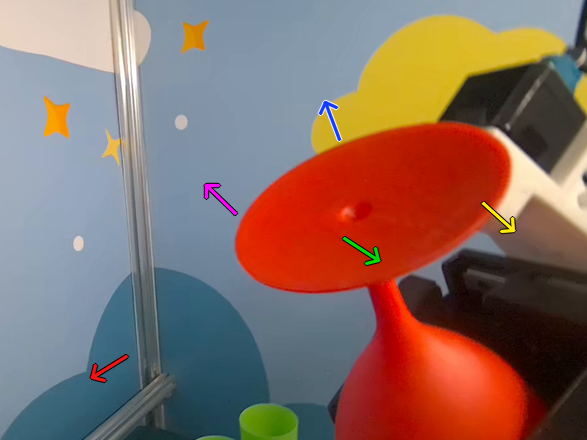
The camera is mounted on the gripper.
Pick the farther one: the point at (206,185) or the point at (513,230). The point at (206,185)
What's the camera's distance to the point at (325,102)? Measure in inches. Approximately 28.8 inches
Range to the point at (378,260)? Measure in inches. Approximately 4.7 inches
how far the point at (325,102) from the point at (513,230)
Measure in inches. Approximately 21.9 inches
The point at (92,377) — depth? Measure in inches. Approximately 28.1 inches
